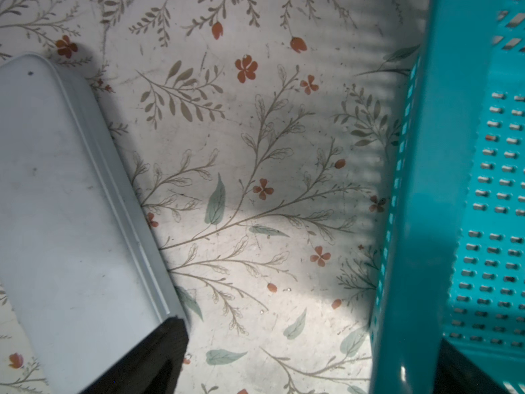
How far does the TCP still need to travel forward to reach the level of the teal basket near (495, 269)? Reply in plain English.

Only counting the approach direction, the teal basket is forward of the fingertip plane by 5.4 centimeters.

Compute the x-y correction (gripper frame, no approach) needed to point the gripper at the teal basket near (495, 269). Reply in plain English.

To line the gripper up with the teal basket near (495, 269) in its own frame, it should move 14.2 centimeters to the right and 2.2 centimeters down.

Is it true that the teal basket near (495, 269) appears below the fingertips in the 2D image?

No.

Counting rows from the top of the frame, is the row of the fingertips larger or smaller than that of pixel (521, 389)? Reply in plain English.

The row number is smaller for the fingertips.

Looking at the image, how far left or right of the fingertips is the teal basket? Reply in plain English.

For the fingers to line up with the teal basket, the hand should shift 14.2 centimeters to the right.

